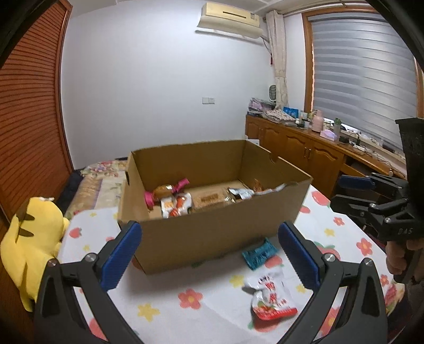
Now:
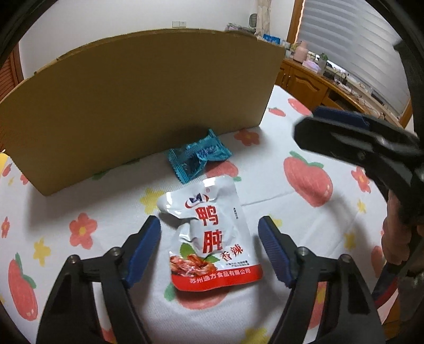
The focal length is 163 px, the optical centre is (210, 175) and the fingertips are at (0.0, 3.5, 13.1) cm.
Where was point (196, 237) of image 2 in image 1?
[266, 297]
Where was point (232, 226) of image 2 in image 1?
[281, 290]
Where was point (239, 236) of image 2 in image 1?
[284, 295]
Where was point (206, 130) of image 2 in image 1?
[263, 237]
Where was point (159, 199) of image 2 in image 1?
[244, 281]
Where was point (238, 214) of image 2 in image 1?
[284, 284]
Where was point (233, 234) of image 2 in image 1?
[282, 294]
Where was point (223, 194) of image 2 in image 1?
[276, 275]
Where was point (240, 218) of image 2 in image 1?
[285, 286]
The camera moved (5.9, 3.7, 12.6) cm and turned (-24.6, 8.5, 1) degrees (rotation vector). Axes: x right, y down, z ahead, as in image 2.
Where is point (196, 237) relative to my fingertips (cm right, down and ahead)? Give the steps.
Same point in image 1: (266, 297)
Lens distortion: too large to triangulate
Estimated depth ≈ 11.1 cm
Right of the camera ≈ -1.0 cm
Down from the camera ≈ 4.5 cm
From the fingertips = (right, down, depth) − fingertips = (-1.0, 4.5, 11.1) − (0.0, 3.5, 13.1) = (-1.0, 1.0, -2.0) cm
Would the fingertips close on that exact spot? yes
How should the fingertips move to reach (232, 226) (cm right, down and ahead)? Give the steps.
Same point in image 1: (281, 290)
Lens distortion: too large to triangulate
Estimated depth ≈ 12.3 cm
Right of the camera ≈ 1.7 cm
Down from the camera ≈ 4.1 cm
From the fingertips = (right, down, depth) − fingertips = (1.7, 4.1, 12.3) − (0.0, 3.5, 13.1) = (1.7, 0.6, -0.8) cm
Would the fingertips close on that exact spot? yes
